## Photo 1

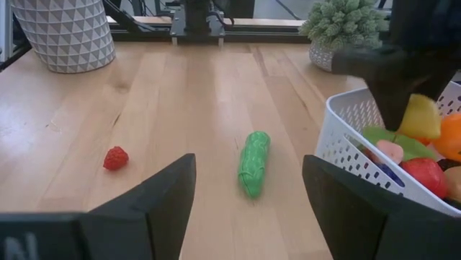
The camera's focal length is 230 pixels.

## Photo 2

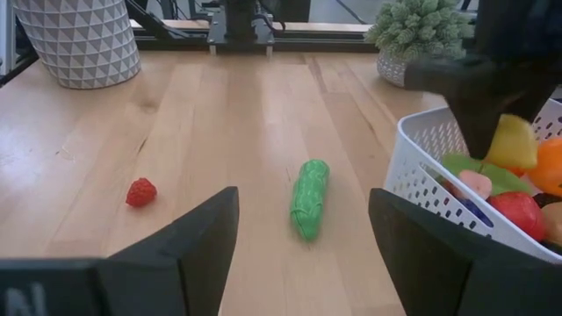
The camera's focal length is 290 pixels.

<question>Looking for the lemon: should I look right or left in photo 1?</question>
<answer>Right</answer>
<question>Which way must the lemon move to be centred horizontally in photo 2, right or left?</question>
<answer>Left</answer>
